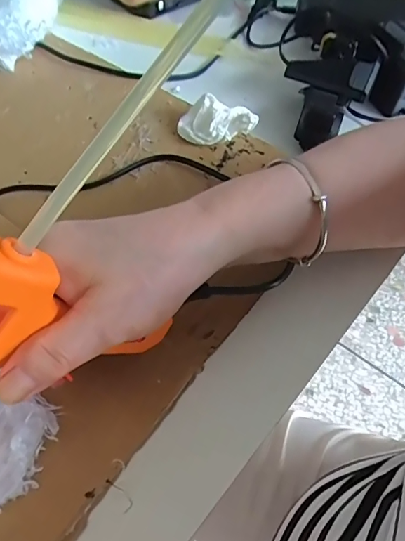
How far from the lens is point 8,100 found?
0.400 metres

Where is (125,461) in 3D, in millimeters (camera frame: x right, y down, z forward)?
(-40, 99, 231)

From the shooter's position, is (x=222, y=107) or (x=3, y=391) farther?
(x=222, y=107)

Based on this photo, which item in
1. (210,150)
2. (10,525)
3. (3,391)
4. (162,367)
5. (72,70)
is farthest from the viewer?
(72,70)

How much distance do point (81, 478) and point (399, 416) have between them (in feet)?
3.285

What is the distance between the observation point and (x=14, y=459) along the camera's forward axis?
0.715 ft

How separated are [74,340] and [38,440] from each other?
7.4cm

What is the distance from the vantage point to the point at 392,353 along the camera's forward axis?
113.4cm

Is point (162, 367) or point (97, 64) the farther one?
point (97, 64)

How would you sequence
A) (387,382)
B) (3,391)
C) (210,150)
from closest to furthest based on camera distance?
(3,391) → (210,150) → (387,382)

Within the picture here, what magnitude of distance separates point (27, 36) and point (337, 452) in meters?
0.477

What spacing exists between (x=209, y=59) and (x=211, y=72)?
0.024m

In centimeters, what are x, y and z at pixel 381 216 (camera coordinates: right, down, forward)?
(10.5, -3.2, 26.2)

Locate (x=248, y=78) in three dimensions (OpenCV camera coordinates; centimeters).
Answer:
(4.6, -19.3, 44.8)

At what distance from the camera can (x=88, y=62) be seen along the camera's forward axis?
429mm

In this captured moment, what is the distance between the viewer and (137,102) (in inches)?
6.34

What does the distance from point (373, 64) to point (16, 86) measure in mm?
317

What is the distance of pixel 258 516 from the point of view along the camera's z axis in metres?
0.437

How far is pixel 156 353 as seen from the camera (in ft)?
0.864

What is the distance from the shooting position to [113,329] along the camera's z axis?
19.1 centimetres

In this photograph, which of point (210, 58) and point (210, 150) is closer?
point (210, 150)

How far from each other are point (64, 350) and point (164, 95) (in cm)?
29.4

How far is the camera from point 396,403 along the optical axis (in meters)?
1.061
